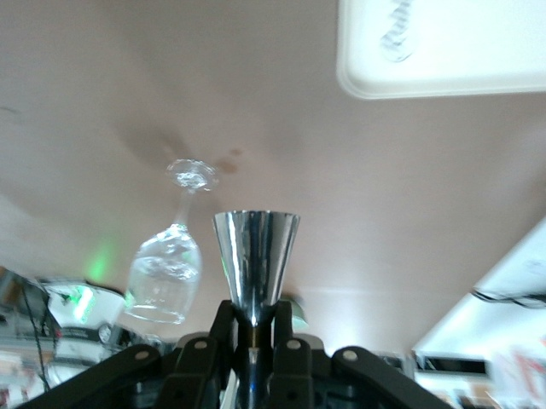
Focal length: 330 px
How far does the spot at (188, 394) lie from the point of view of this shot in centimeters? A rough figure will do.
=> approximately 9 cm
How far from the camera would you say the spot at (152, 52) is in centimeters? A rough figure will do.
=> approximately 31 cm
What is the distance between the camera and the spot at (110, 191) in centimeters? A rough figure will do.
=> approximately 51 cm
In three-dimensional space, how far apart are the spot at (152, 52) and the spot at (110, 191) in centimeters? A rough figure will do.
=> approximately 28 cm
Give me the range from the camera to the spot at (254, 222). [centimeters] A rough figure will do.
=> approximately 14 cm
What is the distance between the camera and the spot at (71, 95) in centimeters? A rough figure will do.
=> approximately 36 cm
From this vantage point, how far off is the spot at (37, 110) in centimeters? A rough figure will do.
=> approximately 38 cm
